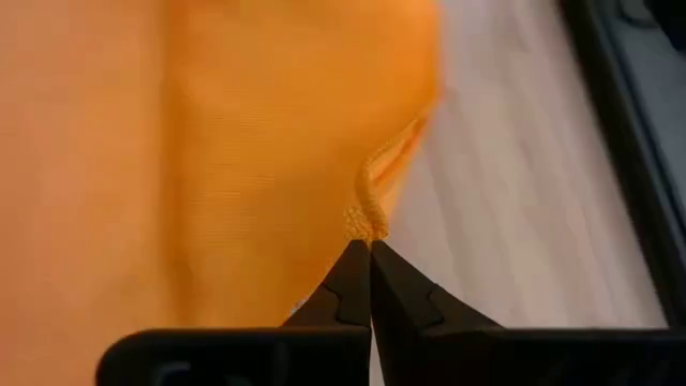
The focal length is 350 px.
Guess how far pixel (107, 183) is from the lens.
A) 25 centimetres
B) 78 centimetres
C) 14 centimetres
D) 44 centimetres
=> C)
Guess how far pixel (301, 278) is from the lens.
A) 72 centimetres
B) 43 centimetres
C) 16 centimetres
D) 26 centimetres
=> C)
What's the camera depth reading for pixel (120, 226)?
A) 25 centimetres
B) 14 centimetres
=> B)
